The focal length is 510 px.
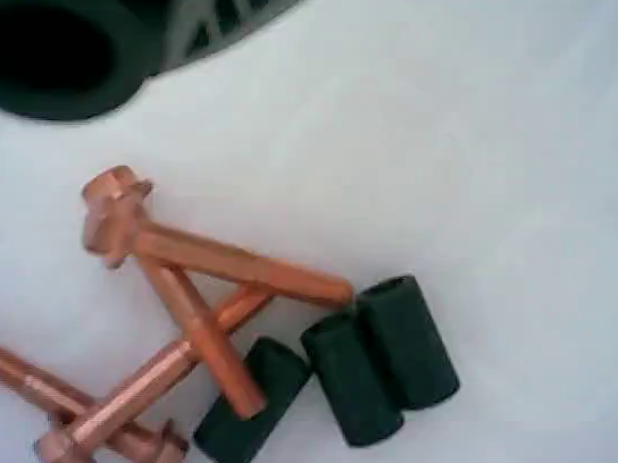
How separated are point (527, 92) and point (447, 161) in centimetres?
6.4

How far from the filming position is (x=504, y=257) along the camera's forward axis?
305 millimetres

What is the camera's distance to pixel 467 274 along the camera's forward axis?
0.302 metres

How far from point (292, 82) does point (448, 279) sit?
14.4 cm

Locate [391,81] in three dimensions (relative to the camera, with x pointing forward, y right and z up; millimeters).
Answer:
(300, 48, 88)

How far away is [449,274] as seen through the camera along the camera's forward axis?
0.302 metres

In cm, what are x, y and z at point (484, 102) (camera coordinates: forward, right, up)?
(30.9, 10.3, 7.6)

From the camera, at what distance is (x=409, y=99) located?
0.303 metres

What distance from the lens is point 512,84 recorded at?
311 mm

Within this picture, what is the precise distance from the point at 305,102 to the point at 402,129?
0.195 ft

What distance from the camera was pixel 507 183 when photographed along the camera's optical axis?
12.18 inches

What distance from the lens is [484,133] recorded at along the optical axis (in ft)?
1.015

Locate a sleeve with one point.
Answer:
(265, 386)

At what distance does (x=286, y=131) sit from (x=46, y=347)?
0.174 m

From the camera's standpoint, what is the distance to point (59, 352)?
0.268 metres
